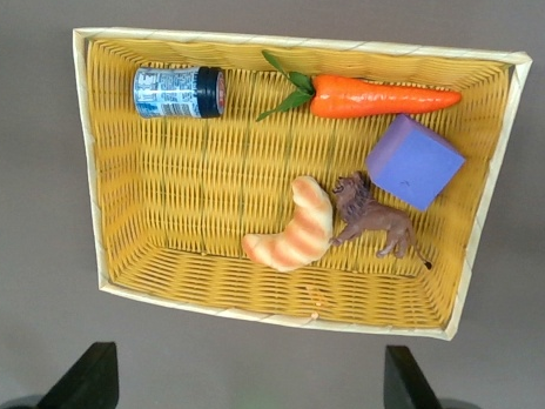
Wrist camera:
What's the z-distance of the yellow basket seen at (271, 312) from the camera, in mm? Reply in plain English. Estimated at 491 mm.
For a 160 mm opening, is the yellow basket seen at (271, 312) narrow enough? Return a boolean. false
